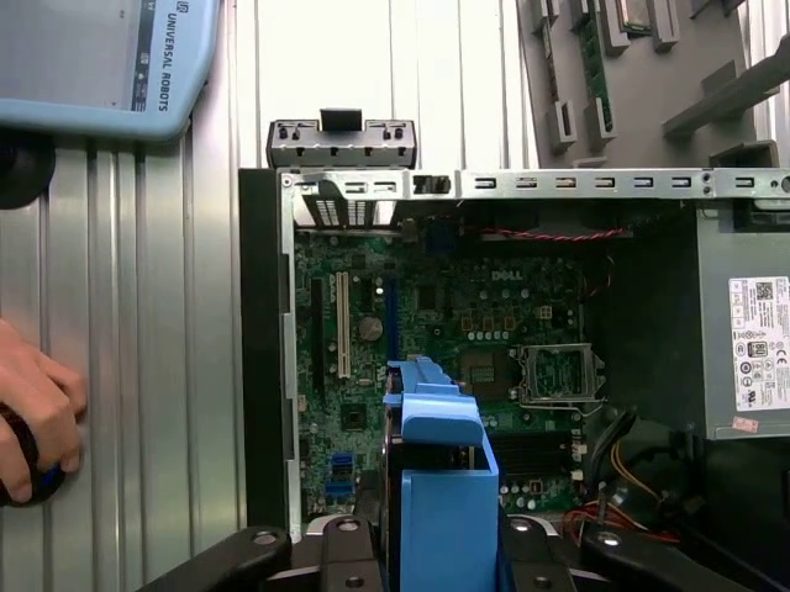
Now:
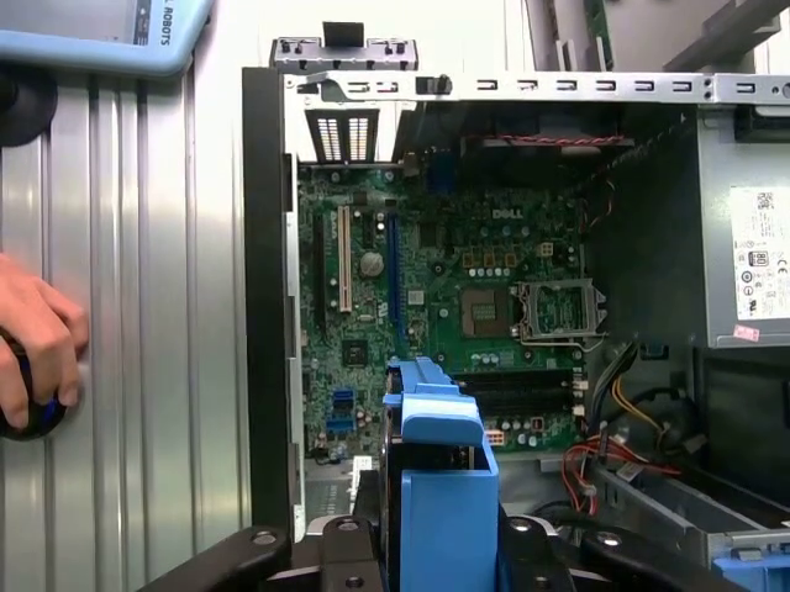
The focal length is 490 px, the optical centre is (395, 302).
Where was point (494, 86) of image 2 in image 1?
[492, 185]
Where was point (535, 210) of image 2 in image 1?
[534, 272]
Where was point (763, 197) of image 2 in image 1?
[762, 287]
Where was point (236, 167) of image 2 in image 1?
[234, 228]
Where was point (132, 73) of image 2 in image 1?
[130, 138]
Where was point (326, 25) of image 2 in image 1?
[324, 112]
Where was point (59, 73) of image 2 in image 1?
[58, 136]
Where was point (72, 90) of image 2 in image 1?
[70, 152]
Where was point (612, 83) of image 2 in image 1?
[611, 179]
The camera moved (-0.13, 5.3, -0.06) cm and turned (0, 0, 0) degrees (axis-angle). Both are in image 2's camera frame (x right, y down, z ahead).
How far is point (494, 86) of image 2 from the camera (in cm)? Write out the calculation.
Match in image 1: (492, 185)
Lens distortion: small
With the camera's turn undone = (492, 185) rotated by (0, 0, 0) degrees = (492, 185)
Parallax in y = 185 − 86 = 99 px
Pixels from centre = 185 − 302 = -117 px
Depth = (focal length × move down − pixels from centre × move ahead) ÷ parallax = (490 × 5.3 − (-117) × (-0.06)) ÷ 99 = (2597 − 7.02) ÷ 99 = 2589.98 ÷ 99 = 26.2 cm
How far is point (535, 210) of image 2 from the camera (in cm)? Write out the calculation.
Match in image 1: (534, 272)
Lens distortion: small
With the camera's turn undone = (534, 272) rotated by (0, 0, 0) degrees = (534, 272)
Parallax in y = 272 − 210 = 62 px
Pixels from centre = 272 − 302 = -30 px
Depth = (focal length × move down − pixels from centre × move ahead) ÷ parallax = (490 × 5.3 − (-30) × (-0.06)) ÷ 62 = (2597 − 1.8) ÷ 62 = 2595.2 ÷ 62 = 41.9 cm
